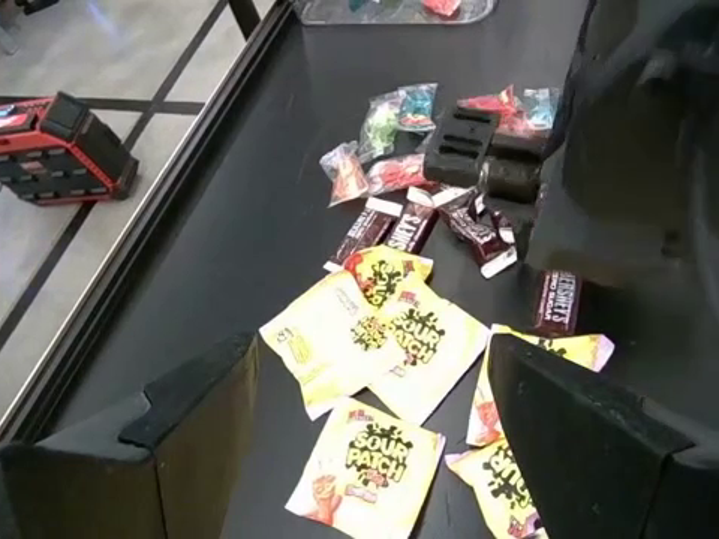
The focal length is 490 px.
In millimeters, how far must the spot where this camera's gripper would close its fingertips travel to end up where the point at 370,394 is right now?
226

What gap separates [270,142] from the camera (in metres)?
0.48

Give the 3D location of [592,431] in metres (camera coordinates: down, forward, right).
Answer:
(0.024, 0.072, 0.034)

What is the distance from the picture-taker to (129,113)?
6.693 feet

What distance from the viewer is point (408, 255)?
0.36 meters

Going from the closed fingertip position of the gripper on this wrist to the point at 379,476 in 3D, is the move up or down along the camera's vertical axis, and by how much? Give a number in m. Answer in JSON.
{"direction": "down", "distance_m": 0.103}

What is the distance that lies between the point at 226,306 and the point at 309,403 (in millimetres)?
117

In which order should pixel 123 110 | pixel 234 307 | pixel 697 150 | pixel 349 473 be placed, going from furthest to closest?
pixel 123 110 > pixel 234 307 > pixel 349 473 > pixel 697 150

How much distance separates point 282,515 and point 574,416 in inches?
10.89

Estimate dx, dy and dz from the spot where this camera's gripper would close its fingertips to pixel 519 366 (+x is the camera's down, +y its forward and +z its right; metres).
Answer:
(-0.002, -0.018, 0.026)

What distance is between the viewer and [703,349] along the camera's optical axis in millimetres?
294

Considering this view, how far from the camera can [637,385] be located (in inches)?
11.50

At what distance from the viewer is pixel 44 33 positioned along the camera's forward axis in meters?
2.67

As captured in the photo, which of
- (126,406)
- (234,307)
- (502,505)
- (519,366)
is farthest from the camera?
(234,307)

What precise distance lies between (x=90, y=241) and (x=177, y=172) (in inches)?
57.93

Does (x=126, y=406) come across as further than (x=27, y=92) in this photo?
No

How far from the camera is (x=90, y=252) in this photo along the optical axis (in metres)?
1.69

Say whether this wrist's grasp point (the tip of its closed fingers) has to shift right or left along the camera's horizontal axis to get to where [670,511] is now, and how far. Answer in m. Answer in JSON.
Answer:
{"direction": "right", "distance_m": 0.033}

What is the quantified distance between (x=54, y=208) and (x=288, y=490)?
1996 millimetres

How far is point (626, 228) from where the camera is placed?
0.19 m

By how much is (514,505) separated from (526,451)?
0.646 feet

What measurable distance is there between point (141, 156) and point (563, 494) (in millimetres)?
2056

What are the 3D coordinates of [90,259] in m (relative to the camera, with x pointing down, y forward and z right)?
(-0.035, 1.669, -0.961)

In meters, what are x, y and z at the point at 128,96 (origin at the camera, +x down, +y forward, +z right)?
(-0.778, 2.113, -1.041)

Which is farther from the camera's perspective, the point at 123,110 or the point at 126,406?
the point at 123,110

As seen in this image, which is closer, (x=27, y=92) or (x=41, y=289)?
(x=41, y=289)

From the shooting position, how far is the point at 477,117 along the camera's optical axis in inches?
11.10
